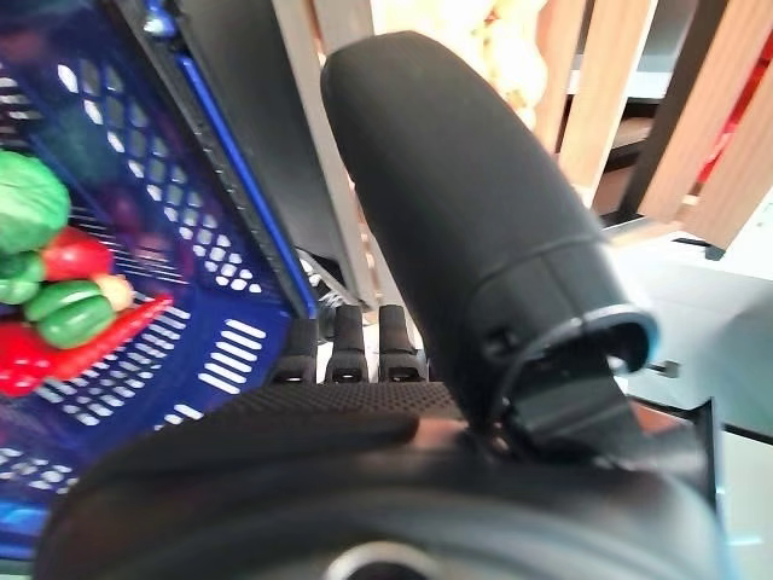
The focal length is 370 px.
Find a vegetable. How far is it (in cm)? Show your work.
Position in the image: (36, 199)
Opposite edges: (35, 158), (35, 249)
Size in pixels = 249 - 158 = 91 px
True size: about 8.7 cm
Depth = focal length * true size / size in pixels = 370 * 8.7 / 91 = 35.4 cm
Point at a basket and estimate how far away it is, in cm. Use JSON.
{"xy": [181, 214], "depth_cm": 37.3}
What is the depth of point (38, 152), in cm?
36.5
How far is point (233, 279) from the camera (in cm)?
44.8
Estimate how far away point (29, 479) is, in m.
0.28
